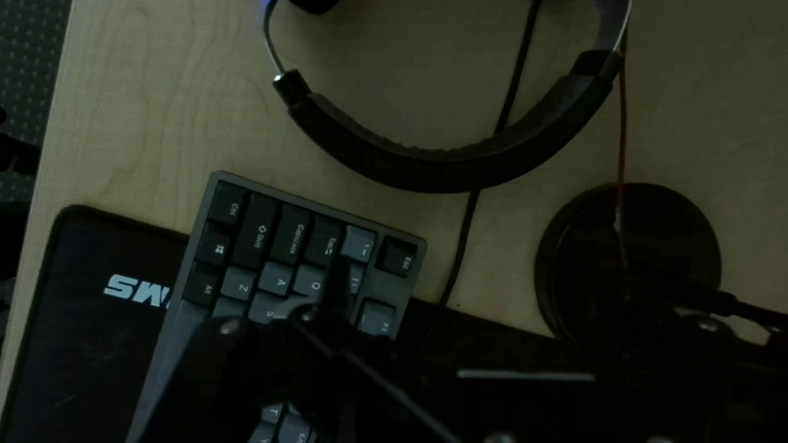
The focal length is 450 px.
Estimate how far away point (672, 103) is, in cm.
30.1
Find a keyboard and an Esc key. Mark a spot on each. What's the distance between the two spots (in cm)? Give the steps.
Keyboard: pixel (294, 229), depth ≈ 25.2 cm
Esc key: pixel (396, 255), depth ≈ 26.1 cm
Gap in the image plane ≈ 5.9 cm
Depth gap = 26.1 - 25.2 = 0.9 cm
Distance = √(gap in the image plane² + depth gap²) = √(5.9² + 0.9²) = 6.0 cm
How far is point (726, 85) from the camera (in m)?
0.304
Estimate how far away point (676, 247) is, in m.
0.290
